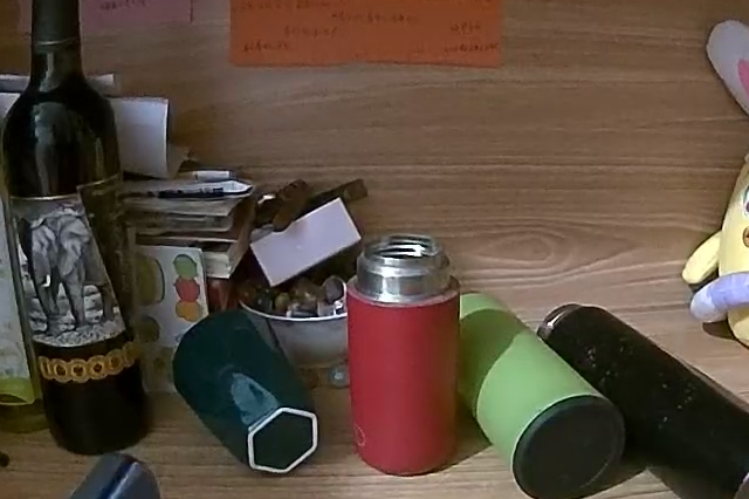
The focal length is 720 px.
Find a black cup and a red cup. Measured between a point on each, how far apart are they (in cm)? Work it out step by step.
Black cup: pixel (666, 421), depth ≈ 37.0 cm
Red cup: pixel (400, 373), depth ≈ 38.1 cm
Gap in the image plane ≈ 14.5 cm
Depth gap = 38.1 - 37.0 = 1.1 cm
Distance = sqrt(gap in the image plane^2 + depth gap^2) = sqrt(14.5^2 + 1.1^2) = 14.5 cm
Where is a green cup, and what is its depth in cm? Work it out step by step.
Location: (537, 396)
Opposite edges: (486, 440), (563, 358)
Span in pixels = sqrt((563 - 486)^2 + (440 - 358)^2) = 112 px
True span ≈ 6.2 cm
Distance = focal length * true span / span in pixels = 720 * 6.2 / 112 = 39.9 cm
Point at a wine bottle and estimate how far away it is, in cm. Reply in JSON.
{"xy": [68, 225], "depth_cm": 34.9}
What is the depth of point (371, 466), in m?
0.41
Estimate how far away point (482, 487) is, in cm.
39.5
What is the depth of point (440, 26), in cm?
54.3
